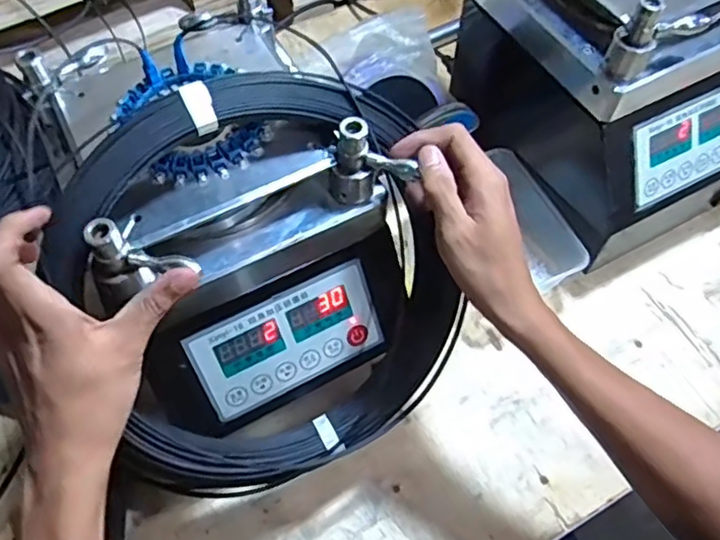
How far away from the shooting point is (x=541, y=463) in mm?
599

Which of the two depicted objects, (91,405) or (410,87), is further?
(410,87)

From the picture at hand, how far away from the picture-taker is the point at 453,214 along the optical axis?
1.326ft

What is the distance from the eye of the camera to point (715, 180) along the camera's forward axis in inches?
26.07

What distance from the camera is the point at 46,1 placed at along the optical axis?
85.3cm

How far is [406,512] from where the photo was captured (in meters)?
0.57

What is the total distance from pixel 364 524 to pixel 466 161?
1.147 ft

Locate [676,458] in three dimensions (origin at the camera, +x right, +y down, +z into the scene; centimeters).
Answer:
(20.2, 12.1, 39.7)

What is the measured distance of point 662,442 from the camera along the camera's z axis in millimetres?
402

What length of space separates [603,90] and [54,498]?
0.51 metres

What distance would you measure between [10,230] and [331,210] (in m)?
0.21

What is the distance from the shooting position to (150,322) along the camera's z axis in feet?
1.23

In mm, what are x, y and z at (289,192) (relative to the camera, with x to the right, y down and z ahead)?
(-53, -57, 458)

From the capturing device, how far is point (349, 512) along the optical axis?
57.4 cm

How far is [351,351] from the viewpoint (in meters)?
0.53

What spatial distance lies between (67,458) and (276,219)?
0.691ft

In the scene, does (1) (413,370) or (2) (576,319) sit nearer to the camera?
(1) (413,370)

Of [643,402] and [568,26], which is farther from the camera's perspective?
[568,26]

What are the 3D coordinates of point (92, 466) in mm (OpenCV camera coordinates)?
(-152, 112, 348)

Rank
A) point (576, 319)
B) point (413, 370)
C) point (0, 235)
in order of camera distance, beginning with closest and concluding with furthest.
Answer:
point (0, 235)
point (413, 370)
point (576, 319)

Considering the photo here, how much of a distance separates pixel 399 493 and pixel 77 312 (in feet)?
1.18

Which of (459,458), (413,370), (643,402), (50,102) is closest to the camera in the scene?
(643,402)

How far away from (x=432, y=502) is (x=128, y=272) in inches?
14.17
